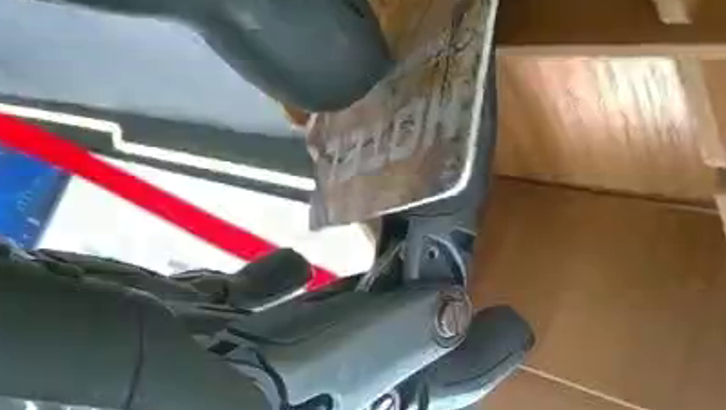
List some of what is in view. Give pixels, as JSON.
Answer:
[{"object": "card", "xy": [418, 46]}]

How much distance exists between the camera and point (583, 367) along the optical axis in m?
0.231

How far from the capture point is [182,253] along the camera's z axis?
4.421 m

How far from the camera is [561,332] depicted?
0.785ft

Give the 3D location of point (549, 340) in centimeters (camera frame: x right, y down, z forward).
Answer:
(5.7, 4.0, 24.1)

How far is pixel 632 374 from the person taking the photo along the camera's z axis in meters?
0.220

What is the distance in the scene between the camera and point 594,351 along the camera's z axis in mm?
230

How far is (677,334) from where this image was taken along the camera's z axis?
0.709 ft

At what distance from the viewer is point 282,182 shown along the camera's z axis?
4.183 m

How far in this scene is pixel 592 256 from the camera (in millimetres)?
241
